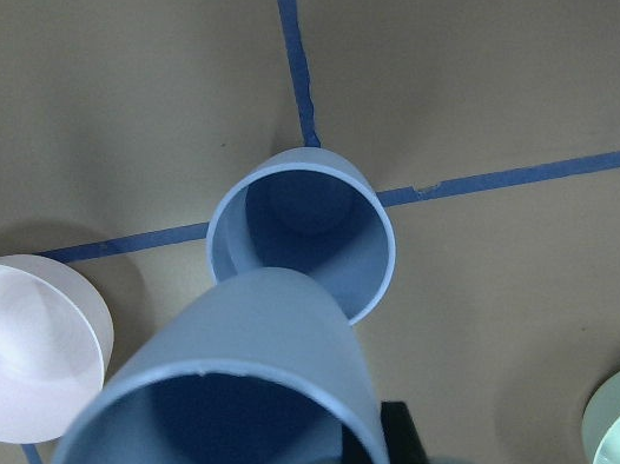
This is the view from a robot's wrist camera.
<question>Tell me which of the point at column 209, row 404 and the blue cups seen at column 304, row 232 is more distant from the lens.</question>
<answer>That would be the blue cups seen at column 304, row 232.</answer>
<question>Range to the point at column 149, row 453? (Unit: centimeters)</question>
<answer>Estimated at 17.3 centimeters.</answer>
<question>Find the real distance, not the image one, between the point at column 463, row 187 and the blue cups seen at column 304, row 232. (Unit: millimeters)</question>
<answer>98 millimeters</answer>
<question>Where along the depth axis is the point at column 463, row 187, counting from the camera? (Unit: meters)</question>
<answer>Maybe 0.319 meters.</answer>
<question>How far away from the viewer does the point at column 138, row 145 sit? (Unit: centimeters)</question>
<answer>That's 32.4 centimeters.</answer>
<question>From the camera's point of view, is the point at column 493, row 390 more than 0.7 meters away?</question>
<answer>no</answer>
